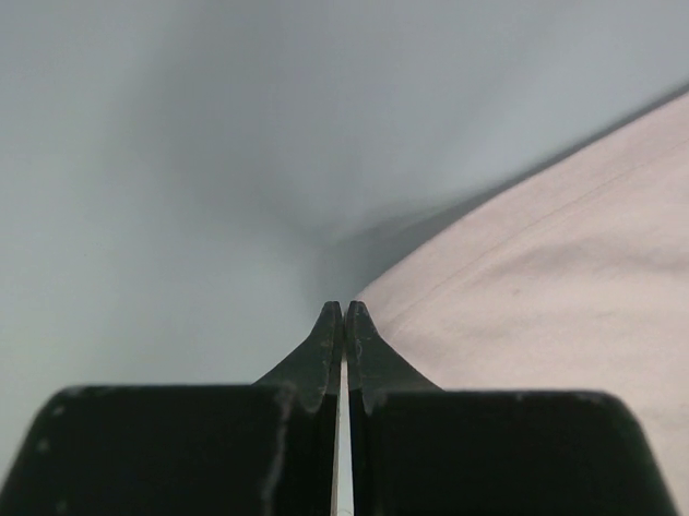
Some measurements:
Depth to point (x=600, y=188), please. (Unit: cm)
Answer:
16.6 centimeters.
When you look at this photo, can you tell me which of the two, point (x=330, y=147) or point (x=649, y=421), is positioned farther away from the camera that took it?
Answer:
point (x=649, y=421)
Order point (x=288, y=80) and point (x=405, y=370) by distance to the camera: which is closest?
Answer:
Point (x=405, y=370) is nearer.
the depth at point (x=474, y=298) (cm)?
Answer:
17.3 centimeters from the camera.
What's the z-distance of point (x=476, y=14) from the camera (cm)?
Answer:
14.3 centimeters, roughly.
